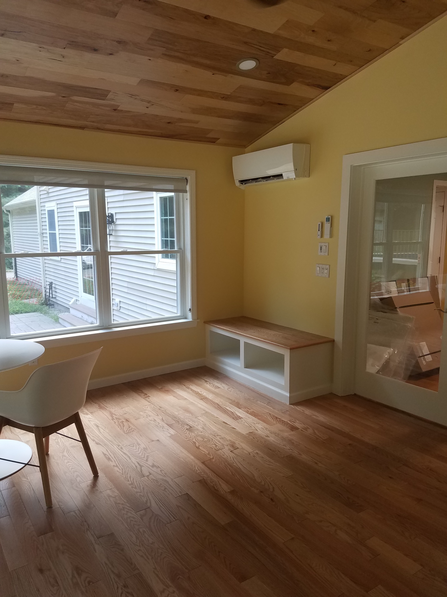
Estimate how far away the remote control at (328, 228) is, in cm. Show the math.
Opposite edges: (328, 215), (327, 238)
Actual span across the line of sight ≈ 20.2 cm
Apparent span = √((328 - 327)² + (238 - 215)²) = 23 px
Focal length ≈ 450 px
Depth = focal length × actual span / apparent span = 450 × 20.2 / 23 = 395.2 cm
